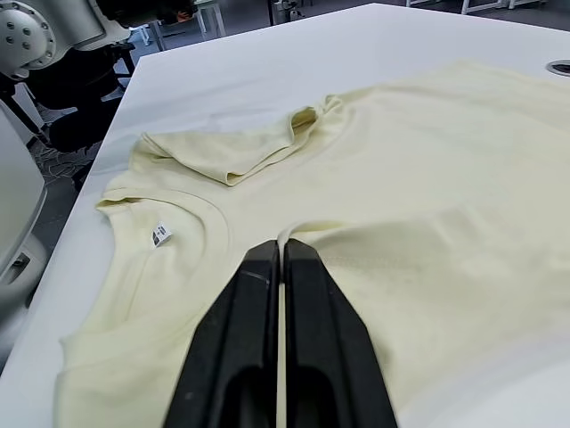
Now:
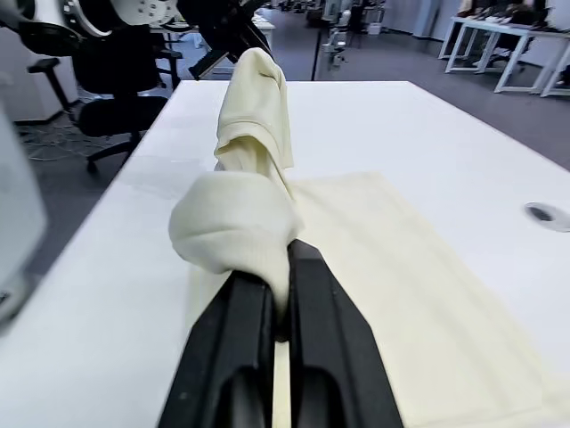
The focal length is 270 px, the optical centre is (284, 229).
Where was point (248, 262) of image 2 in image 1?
moved
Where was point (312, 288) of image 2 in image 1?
on the gripper
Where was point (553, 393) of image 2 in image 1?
out of view
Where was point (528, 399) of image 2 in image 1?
out of view
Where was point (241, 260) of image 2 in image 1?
moved
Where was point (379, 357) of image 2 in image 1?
on the gripper
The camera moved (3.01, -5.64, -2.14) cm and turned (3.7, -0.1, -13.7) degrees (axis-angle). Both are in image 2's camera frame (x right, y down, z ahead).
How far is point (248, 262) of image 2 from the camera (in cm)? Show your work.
Same point in image 1: it moved, so can't triangulate
Depth by eye ≈ 6.8 cm
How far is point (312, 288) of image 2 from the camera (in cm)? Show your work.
Same point in image 1: it moves with the camera, so can't triangulate
Depth by eye ≈ 6.5 cm
